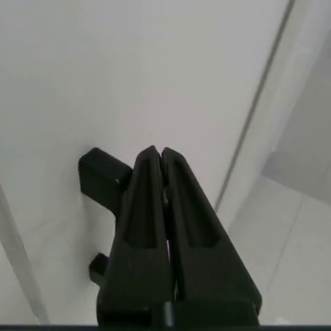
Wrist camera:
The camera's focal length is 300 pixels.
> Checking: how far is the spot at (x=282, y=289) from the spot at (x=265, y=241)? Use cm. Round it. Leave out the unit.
15
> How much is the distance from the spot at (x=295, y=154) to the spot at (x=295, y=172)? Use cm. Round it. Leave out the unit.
7
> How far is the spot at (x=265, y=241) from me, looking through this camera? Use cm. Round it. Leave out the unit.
91
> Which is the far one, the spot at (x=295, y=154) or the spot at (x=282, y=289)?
spot at (x=295, y=154)
